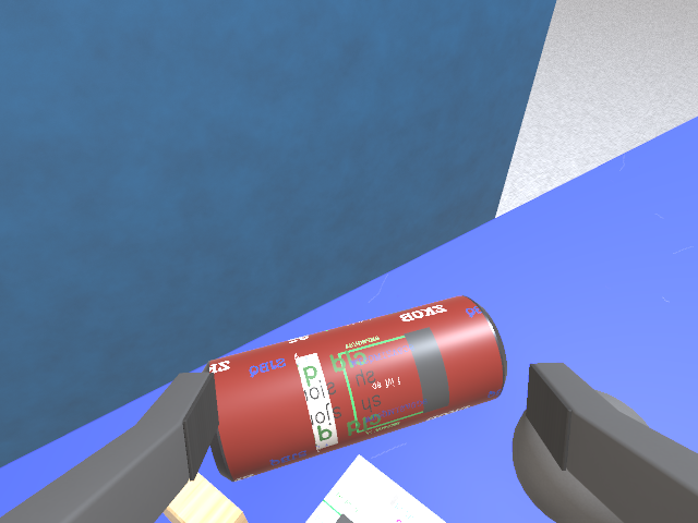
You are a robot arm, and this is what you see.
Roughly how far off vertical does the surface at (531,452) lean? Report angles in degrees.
24 degrees.
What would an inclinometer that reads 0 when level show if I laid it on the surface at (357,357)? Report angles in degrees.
9 degrees.
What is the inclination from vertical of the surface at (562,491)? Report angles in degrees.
26 degrees.
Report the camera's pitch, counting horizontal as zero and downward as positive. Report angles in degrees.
46 degrees.
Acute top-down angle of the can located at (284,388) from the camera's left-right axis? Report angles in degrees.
18 degrees.
